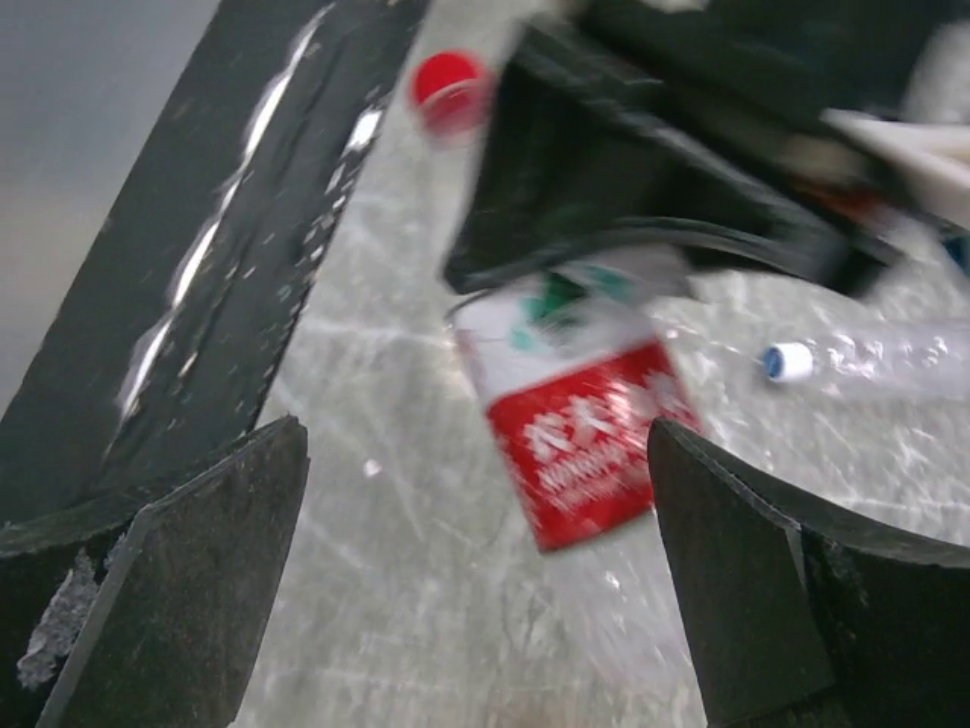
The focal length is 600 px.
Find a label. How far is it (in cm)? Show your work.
Pixel: (570, 433)
Edge pixels: (513, 480), (692, 411)
Size in the image = sqrt((692 - 513)^2 + (480 - 411)^2) = 192 px
Actual size ≈ 5.5 cm
Depth = focal length * actual size / size in the image = 600 * 5.5 / 192 = 17.2 cm
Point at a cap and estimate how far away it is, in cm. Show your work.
Pixel: (790, 363)
Edge pixels: (788, 343), (788, 381)
Size in the image = 381 - 343 = 38 px
Actual size ≈ 2.9 cm
Depth = focal length * actual size / size in the image = 600 * 2.9 / 38 = 45.8 cm
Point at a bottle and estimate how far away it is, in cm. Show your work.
Pixel: (884, 360)
Edge pixels: (865, 326), (866, 397)
Size in the image = sqrt((866 - 865)^2 + (397 - 326)^2) = 71 px
Actual size ≈ 6.2 cm
Depth = focal length * actual size / size in the image = 600 * 6.2 / 71 = 52.4 cm
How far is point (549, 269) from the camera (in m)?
0.172
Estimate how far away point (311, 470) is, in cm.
35.3
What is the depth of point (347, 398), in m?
0.368
